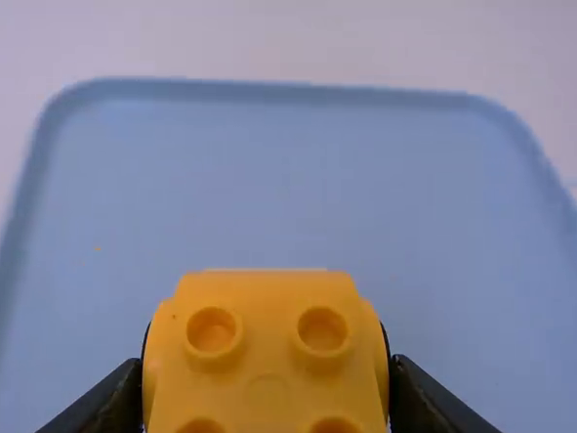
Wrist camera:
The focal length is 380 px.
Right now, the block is 20 mm from the gripper tips.
